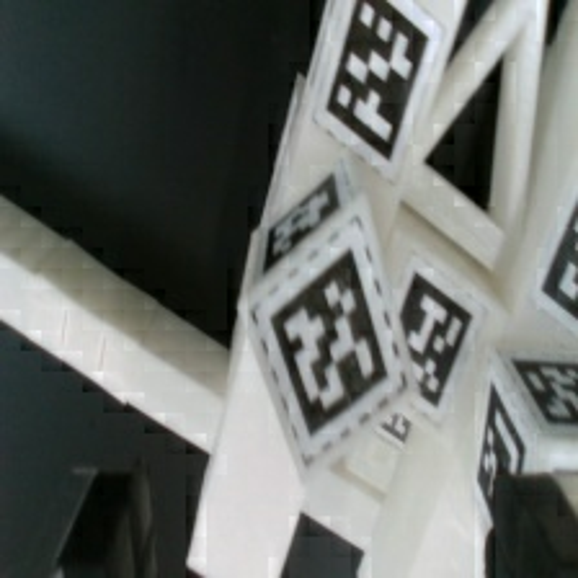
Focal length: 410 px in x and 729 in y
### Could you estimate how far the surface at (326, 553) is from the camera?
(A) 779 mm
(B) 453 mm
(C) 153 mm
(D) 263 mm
D

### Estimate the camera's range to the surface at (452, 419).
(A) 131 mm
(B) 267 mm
A

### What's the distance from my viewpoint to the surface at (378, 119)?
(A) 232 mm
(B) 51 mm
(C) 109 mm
C

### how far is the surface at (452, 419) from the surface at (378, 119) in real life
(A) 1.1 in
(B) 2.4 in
B

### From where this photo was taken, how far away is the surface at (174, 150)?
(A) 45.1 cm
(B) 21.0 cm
B

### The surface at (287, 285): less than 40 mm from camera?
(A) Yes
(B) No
B

